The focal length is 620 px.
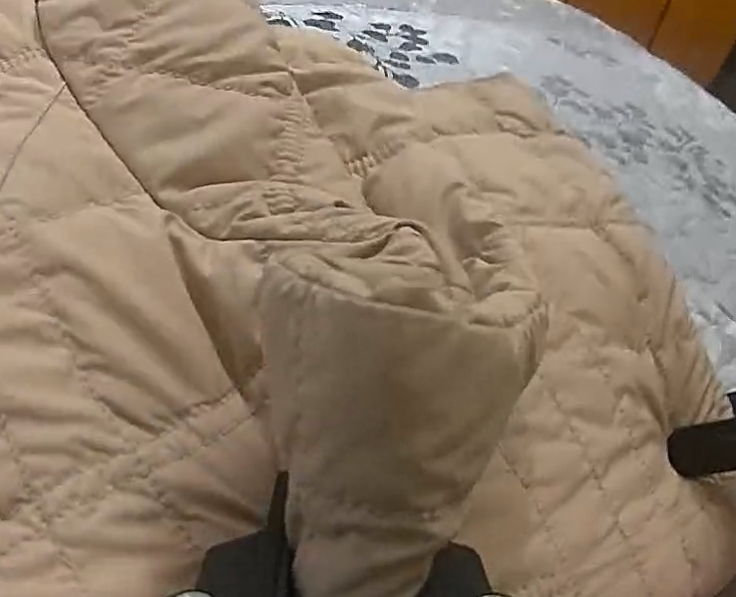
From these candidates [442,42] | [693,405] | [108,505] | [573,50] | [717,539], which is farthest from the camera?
[573,50]

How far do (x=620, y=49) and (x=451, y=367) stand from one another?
71.6 cm

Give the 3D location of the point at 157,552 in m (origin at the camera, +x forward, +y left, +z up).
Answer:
(0.096, 0.037, -0.044)

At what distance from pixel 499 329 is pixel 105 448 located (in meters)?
0.074

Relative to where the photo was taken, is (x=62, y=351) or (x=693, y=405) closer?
(x=62, y=351)

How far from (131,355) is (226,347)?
0.76 inches

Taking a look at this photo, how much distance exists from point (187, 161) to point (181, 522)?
8.8 cm

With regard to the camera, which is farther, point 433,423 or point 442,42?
point 442,42

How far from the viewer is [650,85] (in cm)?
57.3

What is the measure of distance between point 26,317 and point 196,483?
1.90 inches

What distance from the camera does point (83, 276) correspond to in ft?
0.383

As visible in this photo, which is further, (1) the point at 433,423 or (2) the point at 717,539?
(2) the point at 717,539

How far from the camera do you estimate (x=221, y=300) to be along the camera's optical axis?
0.123m

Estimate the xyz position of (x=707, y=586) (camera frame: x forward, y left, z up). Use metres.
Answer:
(0.160, -0.111, -0.090)

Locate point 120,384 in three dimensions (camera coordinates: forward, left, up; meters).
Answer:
(0.110, 0.047, -0.016)

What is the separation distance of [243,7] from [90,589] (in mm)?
181

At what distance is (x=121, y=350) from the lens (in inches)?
4.43

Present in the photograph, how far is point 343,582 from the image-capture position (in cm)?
7.9

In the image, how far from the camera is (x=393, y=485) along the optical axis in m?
0.077

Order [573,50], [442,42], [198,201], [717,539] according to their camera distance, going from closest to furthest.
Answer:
[198,201]
[717,539]
[442,42]
[573,50]

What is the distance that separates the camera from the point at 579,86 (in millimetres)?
474

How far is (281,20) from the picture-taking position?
0.419 metres

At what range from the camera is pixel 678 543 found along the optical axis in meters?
0.158
